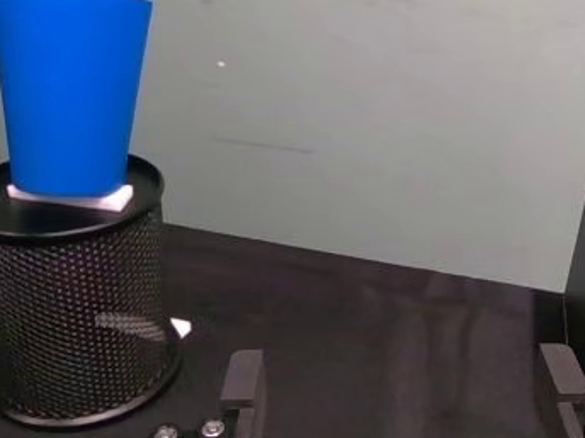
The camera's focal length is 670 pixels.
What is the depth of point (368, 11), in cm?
69.3
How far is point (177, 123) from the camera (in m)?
0.778
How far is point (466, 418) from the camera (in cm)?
31.7
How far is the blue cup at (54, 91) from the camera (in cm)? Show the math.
Actual span ≈ 4.9 cm
Opposite edges: (1, 86), (135, 99)
Apparent span = √((135 - 1)² + (99 - 86)²) = 135 px
Depth = focal length · actual span / apparent span = 670 · 4.9 / 135 = 24.3 cm
